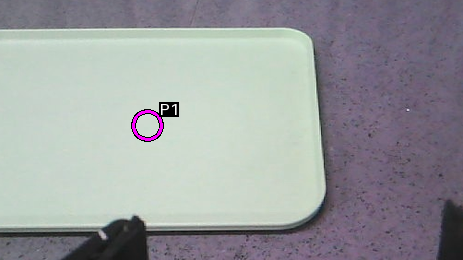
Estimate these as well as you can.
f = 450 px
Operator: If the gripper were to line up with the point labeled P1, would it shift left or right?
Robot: Left
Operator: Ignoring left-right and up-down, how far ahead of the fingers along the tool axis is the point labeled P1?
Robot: About 27.5 centimeters
